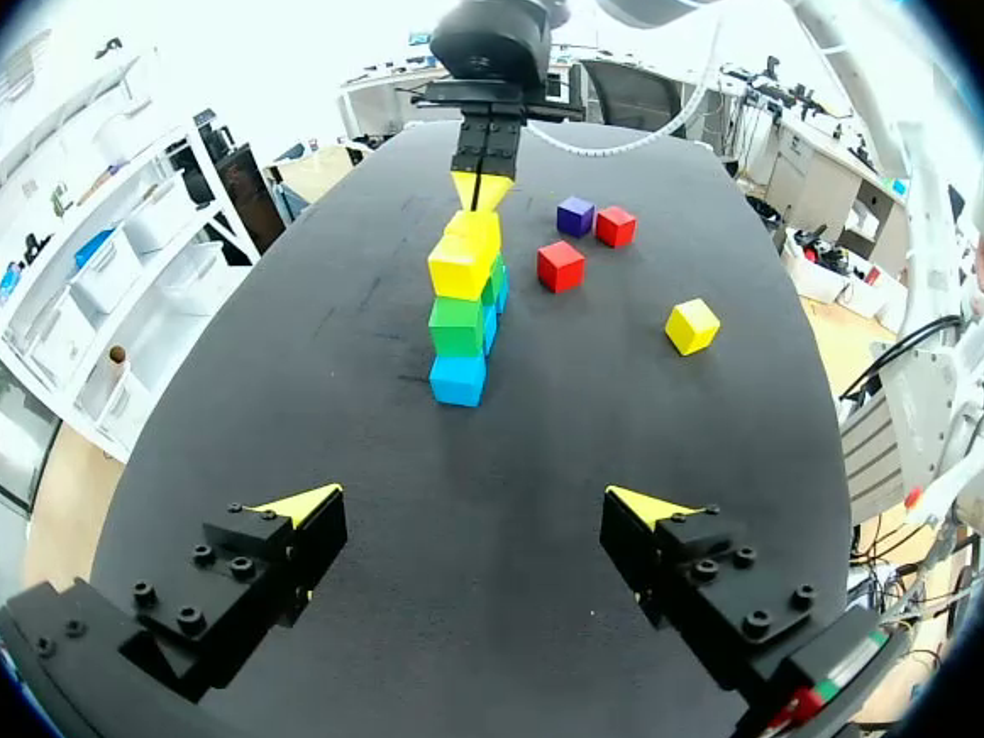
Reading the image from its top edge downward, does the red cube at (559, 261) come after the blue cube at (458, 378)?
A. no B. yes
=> A
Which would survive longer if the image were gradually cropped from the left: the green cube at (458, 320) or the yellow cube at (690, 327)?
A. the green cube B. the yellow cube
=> B
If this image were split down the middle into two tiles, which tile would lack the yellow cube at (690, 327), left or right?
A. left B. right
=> A
